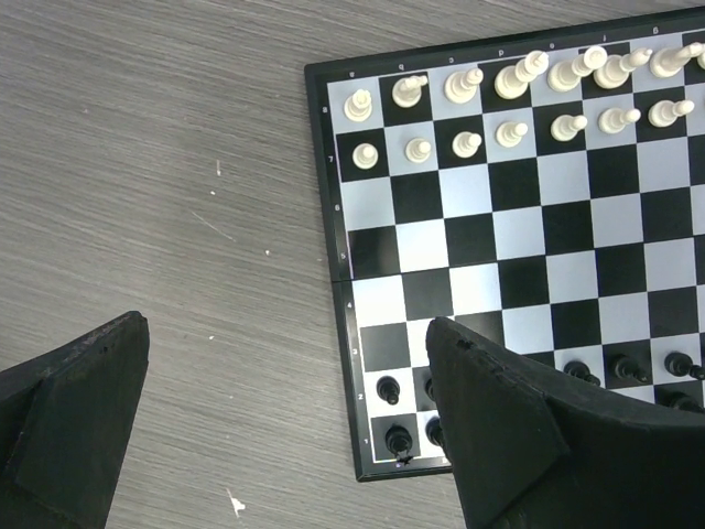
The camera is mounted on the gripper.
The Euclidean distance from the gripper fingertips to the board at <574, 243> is 0.24 m.
